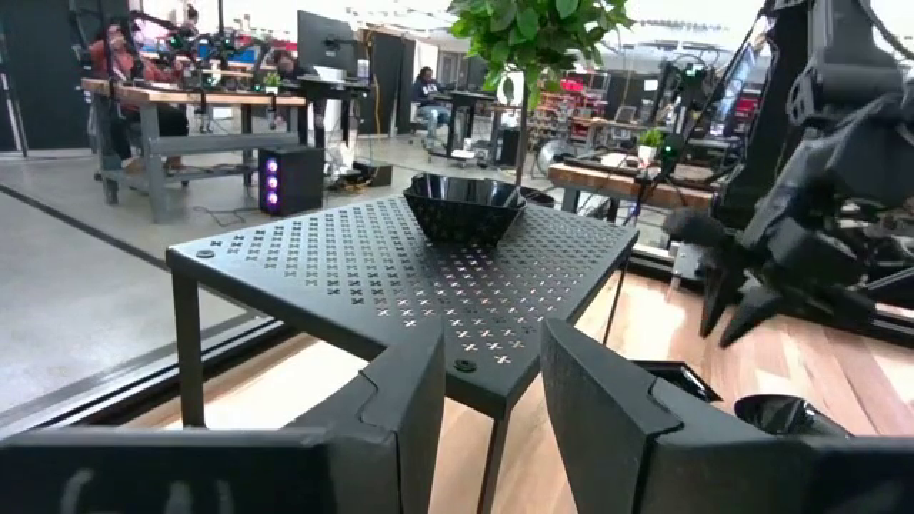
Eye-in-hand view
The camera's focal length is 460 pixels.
Quick sanity check: is the glossy black dish @ (464, 209) closer than 10 centimeters to the end effector tips? Return a boolean. False
